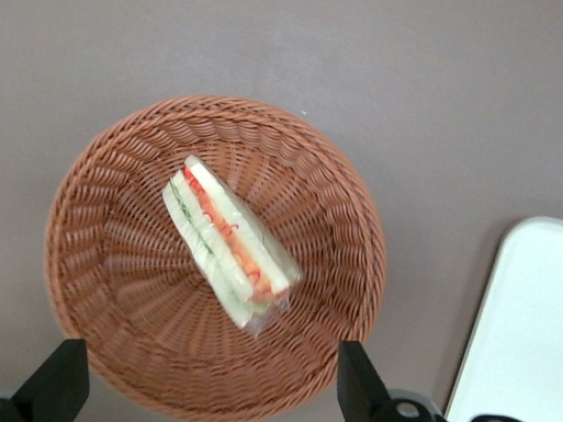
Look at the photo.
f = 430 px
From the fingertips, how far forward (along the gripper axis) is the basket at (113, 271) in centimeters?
Approximately 24 cm
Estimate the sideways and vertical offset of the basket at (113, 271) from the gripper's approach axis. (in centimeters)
12 cm left; 5 cm down
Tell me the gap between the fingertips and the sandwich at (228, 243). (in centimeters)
Approximately 15 cm
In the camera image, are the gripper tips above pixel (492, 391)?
Yes
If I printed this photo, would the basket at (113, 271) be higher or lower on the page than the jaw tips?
Higher
